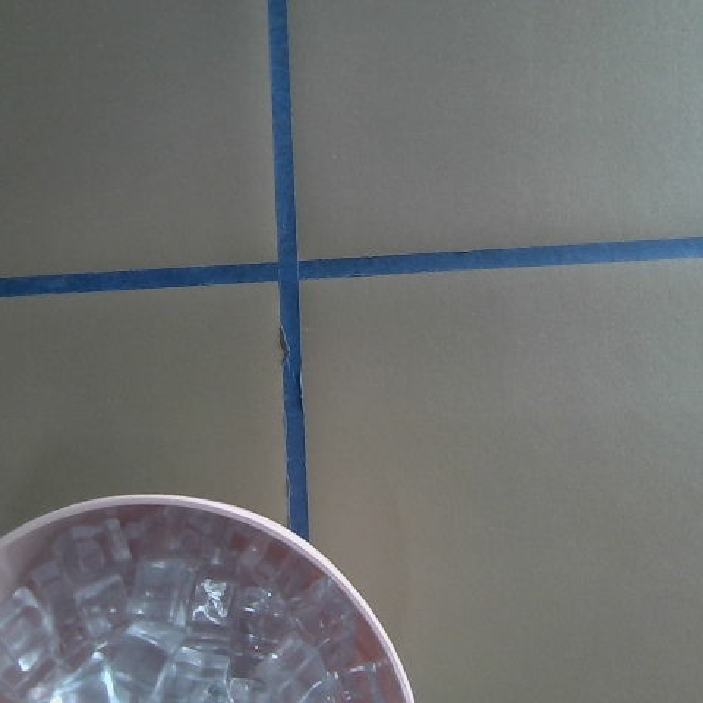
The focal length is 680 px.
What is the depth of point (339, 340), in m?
0.349
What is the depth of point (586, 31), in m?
0.351
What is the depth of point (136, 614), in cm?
28.3
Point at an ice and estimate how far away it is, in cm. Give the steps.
Location: (166, 630)
Opposite edges: (117, 638), (164, 666)
Size in pixels = sqrt((164 - 117)^2 + (666 - 638)^2) = 55 px
True size ≈ 2.3 cm
Depth = focal length * true size / size in pixels = 680 * 2.3 / 55 = 28.4 cm
